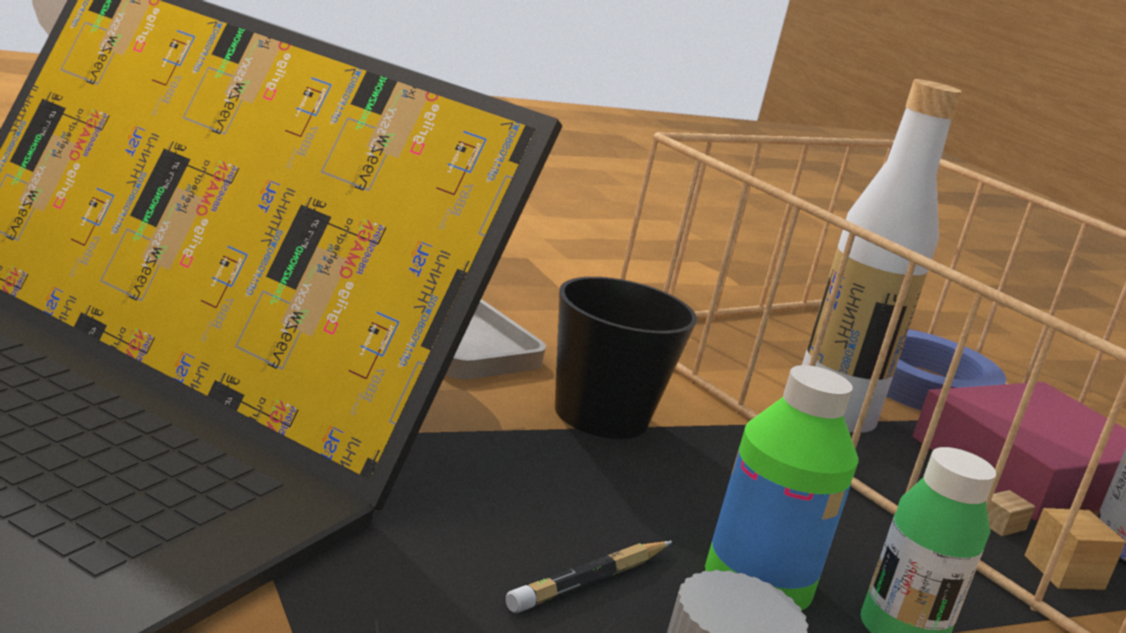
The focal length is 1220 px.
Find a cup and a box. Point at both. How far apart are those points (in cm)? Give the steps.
Cup: at (616, 358), depth ≈ 70.8 cm
Box: at (1038, 444), depth ≈ 77.0 cm
Difference across the image ≈ 27.5 cm
Depth difference = 77.0 - 70.8 = 6.2 cm
Straight-line distance = sqrt(difference across the image^2 + depth difference^2) = sqrt(27.5^2 + 6.2^2) = 28.2 cm
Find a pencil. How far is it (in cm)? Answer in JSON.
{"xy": [581, 576], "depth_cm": 57.7}
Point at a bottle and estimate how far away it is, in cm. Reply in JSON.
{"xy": [878, 270], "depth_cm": 78.0}
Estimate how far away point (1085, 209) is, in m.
3.988
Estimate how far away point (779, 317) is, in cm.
100.9
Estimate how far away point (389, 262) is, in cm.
62.3
